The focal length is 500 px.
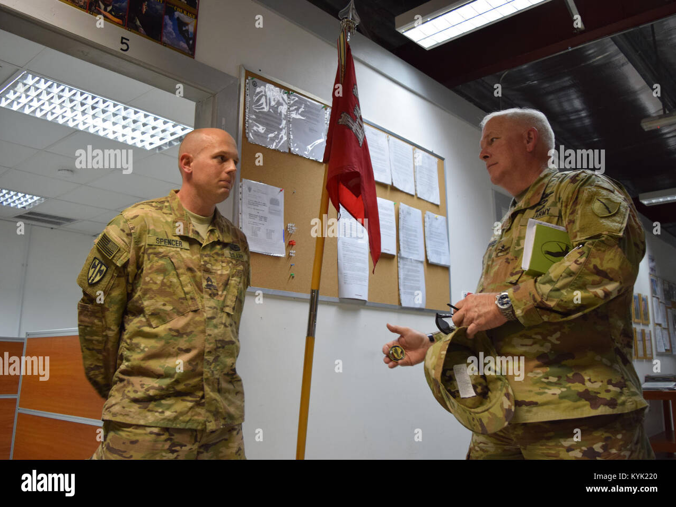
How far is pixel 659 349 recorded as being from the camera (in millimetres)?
7952

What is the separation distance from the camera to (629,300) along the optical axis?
137 cm

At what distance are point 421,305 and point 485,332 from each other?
6.21 feet

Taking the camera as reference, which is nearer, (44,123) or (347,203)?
(347,203)

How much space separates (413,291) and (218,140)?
1.85 m

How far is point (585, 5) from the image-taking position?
11.1 ft

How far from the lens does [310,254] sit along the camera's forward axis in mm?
2577

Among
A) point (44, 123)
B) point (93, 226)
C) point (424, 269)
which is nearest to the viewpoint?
point (424, 269)

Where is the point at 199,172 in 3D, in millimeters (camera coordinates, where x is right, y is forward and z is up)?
(-473, 1717, 277)

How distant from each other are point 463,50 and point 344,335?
248 cm

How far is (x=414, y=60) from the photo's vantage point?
4006 mm

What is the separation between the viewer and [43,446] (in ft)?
8.37

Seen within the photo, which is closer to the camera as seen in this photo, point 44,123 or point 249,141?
point 249,141

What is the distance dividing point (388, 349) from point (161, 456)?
29.4 inches

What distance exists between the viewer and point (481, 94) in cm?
476

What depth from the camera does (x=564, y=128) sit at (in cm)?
555

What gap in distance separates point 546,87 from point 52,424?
184 inches

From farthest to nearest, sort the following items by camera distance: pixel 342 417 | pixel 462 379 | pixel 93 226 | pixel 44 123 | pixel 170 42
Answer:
pixel 93 226 > pixel 44 123 > pixel 342 417 > pixel 170 42 > pixel 462 379

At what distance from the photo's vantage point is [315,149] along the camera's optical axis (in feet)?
8.88

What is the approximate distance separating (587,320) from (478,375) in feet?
1.03

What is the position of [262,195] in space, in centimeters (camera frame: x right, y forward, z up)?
(-36, 238, 27)

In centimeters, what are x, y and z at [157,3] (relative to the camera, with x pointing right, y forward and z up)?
(-75, 211, 104)

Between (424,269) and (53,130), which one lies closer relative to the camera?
(424,269)
